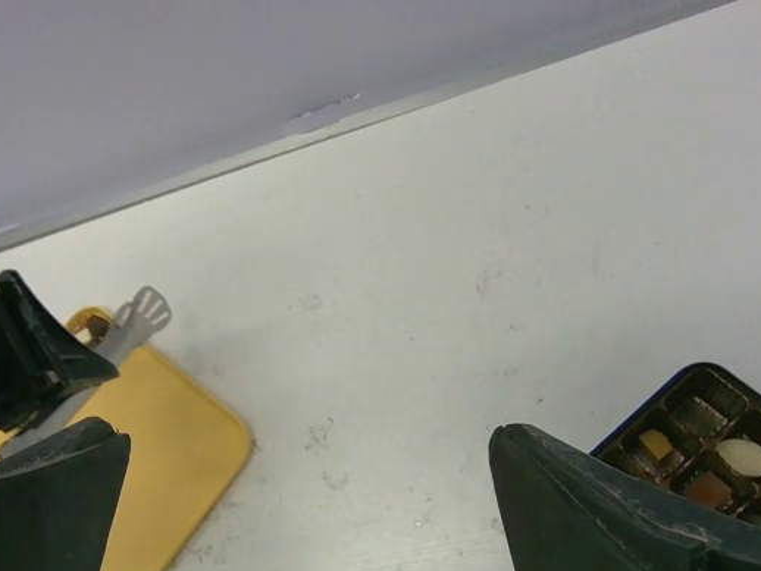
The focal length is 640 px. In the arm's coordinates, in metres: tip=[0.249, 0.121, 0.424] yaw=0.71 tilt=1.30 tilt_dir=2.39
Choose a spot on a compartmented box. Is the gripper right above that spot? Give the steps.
Compartmented box: pixel (708, 441)
Going straight down, the gripper lands at: (498, 566)
Error right in the image ≈ 0.163 m
Error up in the image ≈ 0.082 m
Image right, in the arm's axes = (cos(yaw), sin(yaw)) = (cos(0.71), sin(0.71)) = (0.758, 0.652)
Image up, in the arm's axes = (-sin(yaw), cos(yaw)) = (-0.652, 0.758)
Move = error right × image right + error up × image up = 0.163 × (0.758, 0.652) + 0.082 × (-0.652, 0.758) = (0.070, 0.168) m
Goal = tip + move = (0.249, 0.121) + (0.070, 0.168) = (0.319, 0.289) m
Length of the move = √(0.070² + 0.168²) = 0.182 m
Lined up (within 0.02 m)? 0.182 ≥ 0.02, so no
